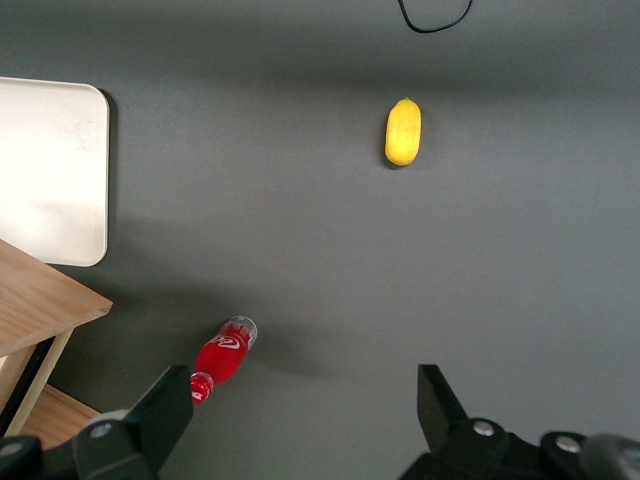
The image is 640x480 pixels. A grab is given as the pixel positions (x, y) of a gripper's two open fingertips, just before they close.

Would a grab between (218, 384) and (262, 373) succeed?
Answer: No

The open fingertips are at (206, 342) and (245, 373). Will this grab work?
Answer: No

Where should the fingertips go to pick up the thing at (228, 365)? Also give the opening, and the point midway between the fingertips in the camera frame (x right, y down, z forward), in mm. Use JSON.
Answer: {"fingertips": [[191, 364], [225, 393]], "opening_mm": 52, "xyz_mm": [-135, 161, 445]}

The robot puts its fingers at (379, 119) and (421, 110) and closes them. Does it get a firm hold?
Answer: Yes

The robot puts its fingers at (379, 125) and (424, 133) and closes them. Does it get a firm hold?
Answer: Yes

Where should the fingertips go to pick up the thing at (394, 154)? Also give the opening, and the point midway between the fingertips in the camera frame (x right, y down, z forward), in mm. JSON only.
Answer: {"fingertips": [[378, 131], [424, 135]], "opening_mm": 64, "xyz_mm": [107, -149, 537]}

